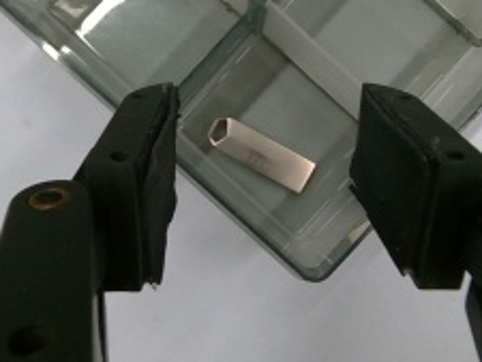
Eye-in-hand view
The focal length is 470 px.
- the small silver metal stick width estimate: 1.2 cm.
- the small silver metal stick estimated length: 3.9 cm.
